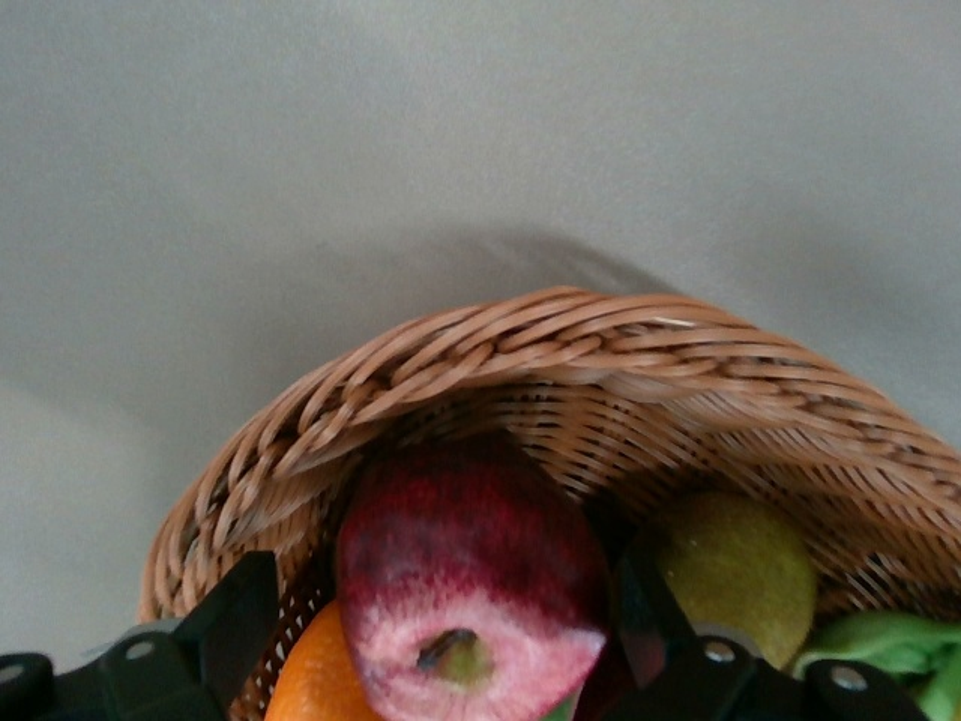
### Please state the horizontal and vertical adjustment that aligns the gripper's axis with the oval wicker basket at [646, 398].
Right by 62mm, up by 50mm

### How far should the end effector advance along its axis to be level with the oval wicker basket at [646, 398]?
27mm

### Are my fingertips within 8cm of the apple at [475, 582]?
Yes

